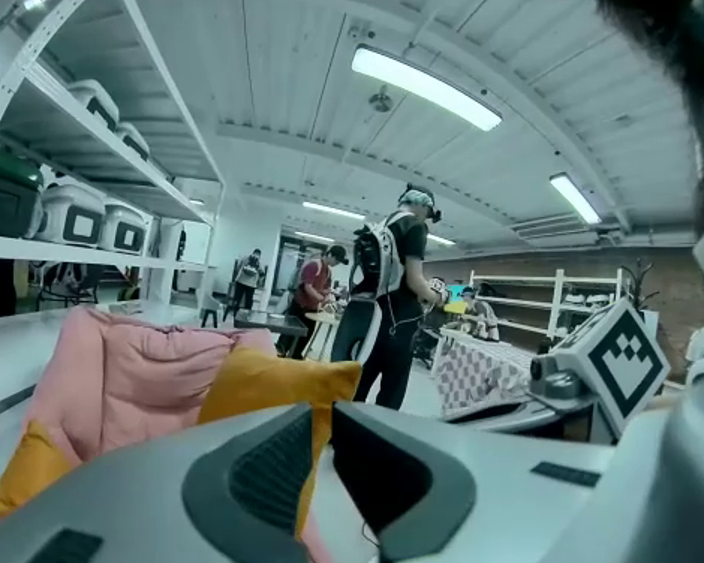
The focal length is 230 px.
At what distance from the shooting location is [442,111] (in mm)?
1824

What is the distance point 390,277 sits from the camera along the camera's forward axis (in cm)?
124.4

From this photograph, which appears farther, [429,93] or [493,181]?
[493,181]

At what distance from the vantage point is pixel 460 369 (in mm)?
1672

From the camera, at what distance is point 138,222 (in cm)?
90.8

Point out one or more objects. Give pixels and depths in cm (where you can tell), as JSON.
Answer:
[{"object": "large cushion", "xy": [268, 378], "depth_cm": 33.9}, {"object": "small cushion", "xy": [38, 467]}]

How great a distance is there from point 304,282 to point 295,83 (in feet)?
6.511

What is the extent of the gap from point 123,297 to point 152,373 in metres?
1.932

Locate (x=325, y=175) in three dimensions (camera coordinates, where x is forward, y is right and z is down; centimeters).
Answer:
(352.0, -39.7, -174.2)

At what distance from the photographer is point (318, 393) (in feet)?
0.982

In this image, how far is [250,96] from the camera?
1.827 m

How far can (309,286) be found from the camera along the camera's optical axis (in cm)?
236.3

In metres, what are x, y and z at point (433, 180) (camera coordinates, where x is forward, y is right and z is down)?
(3.135, 1.211, -1.469)

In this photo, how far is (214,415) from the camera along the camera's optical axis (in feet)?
1.128

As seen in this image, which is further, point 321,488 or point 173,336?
point 321,488

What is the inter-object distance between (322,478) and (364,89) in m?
2.920

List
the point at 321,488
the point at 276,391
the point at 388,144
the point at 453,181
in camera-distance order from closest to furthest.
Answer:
the point at 276,391 → the point at 321,488 → the point at 388,144 → the point at 453,181

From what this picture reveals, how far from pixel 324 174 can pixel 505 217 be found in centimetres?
321.2
